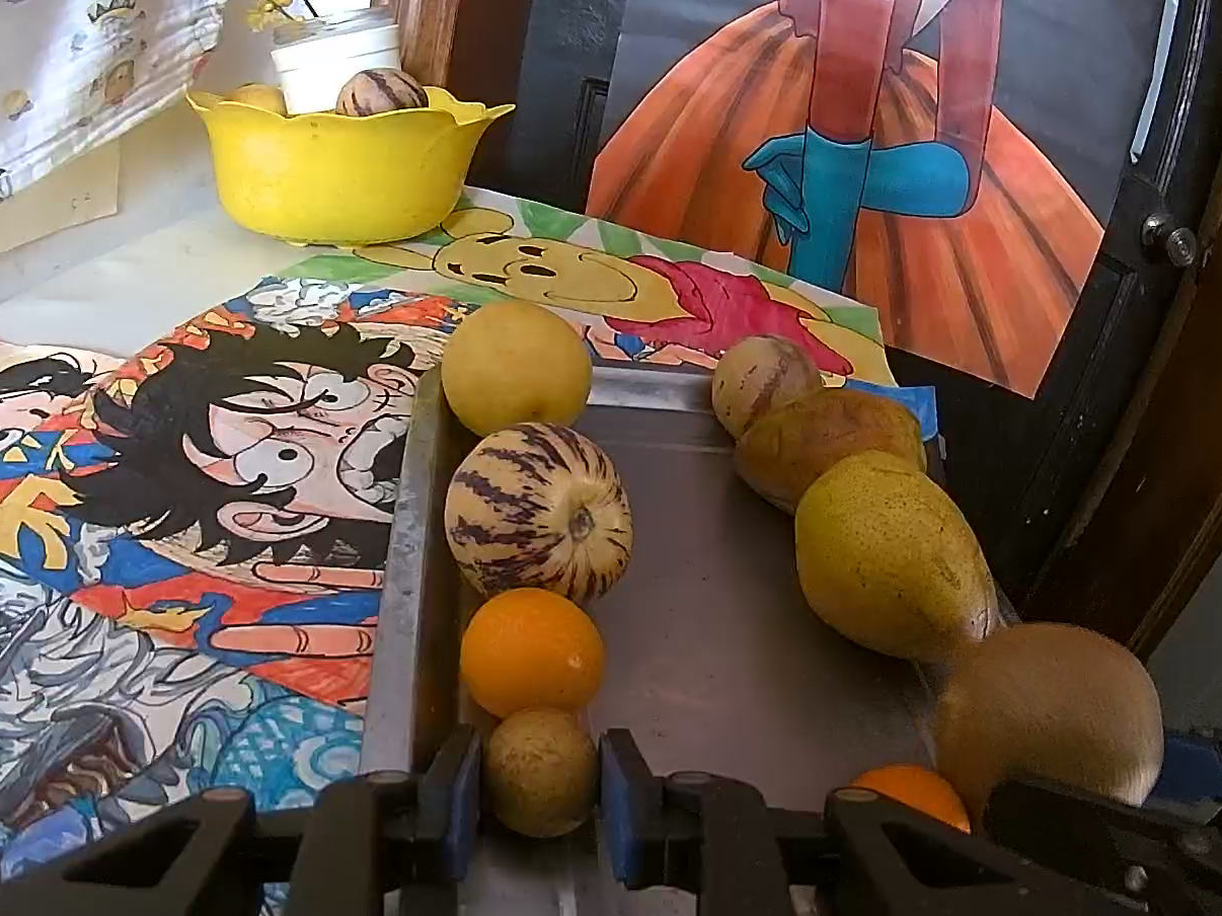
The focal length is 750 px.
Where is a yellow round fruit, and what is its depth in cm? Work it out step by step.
Location: (518, 367)
Endpoints: (441, 374), (590, 356)
Apparent span = sqrt((590 - 441)^2 + (374 - 356)^2) = 150 px
Real span ≈ 5.5 cm
Distance from the camera = focal length * real span / apparent span = 750 * 5.5 / 150 = 27.5 cm
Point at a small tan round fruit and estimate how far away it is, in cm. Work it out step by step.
Location: (540, 772)
Endpoints: (539, 709), (539, 838)
Apparent span = 838 - 709 = 129 px
Real span ≈ 2.5 cm
Distance from the camera = focal length * real span / apparent span = 750 * 2.5 / 129 = 14.5 cm
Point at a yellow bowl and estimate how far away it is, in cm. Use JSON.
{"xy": [340, 166], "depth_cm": 38.4}
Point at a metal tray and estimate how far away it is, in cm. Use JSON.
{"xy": [695, 592], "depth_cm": 23.0}
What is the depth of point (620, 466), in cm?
28.3
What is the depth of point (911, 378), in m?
0.80
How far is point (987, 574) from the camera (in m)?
0.18
